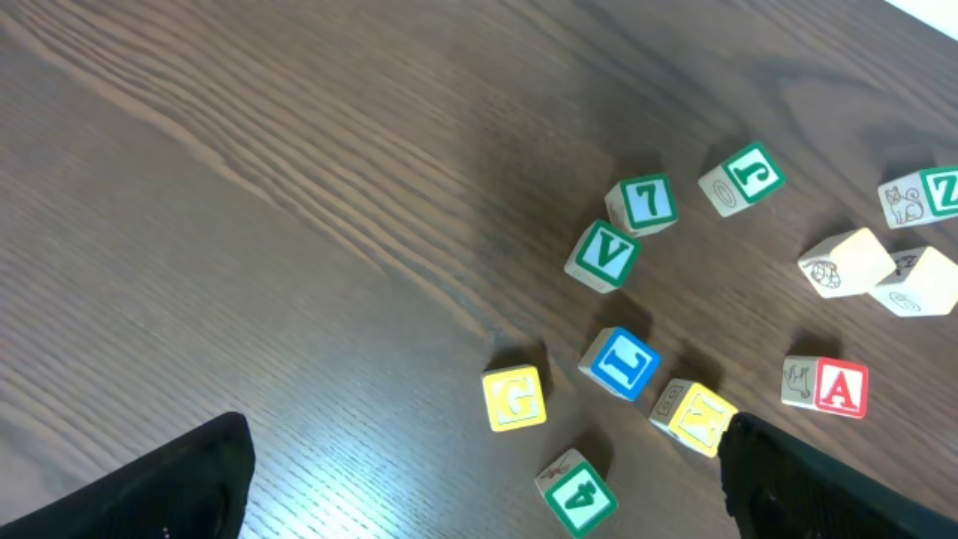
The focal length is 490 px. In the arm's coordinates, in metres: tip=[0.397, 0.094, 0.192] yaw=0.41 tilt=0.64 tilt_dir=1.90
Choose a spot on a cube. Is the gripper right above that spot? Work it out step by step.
Cube: at (841, 391)
Spot straight below the gripper: (460, 385)
Error right in the image ≈ 0.212 m
Error up in the image ≈ -0.001 m
Image right, in the arm's axes = (cos(yaw), sin(yaw)) = (cos(0.41), sin(0.41)) = (0.917, 0.399)
Image up, in the arm's axes = (-sin(yaw), cos(yaw)) = (-0.399, 0.917)
Move = error right * image right + error up * image up = 0.212 * (0.917, 0.399) + (-0.001) * (-0.399, 0.917) = (0.195, 0.084) m
Goal = tip + move = (0.397, 0.094) + (0.195, 0.084) = (0.592, 0.178) m
Length of the move = sqrt(0.195^2 + 0.084^2) = 0.212 m
Lined up (within 0.02 m)? 0.212 >= 0.02, so no
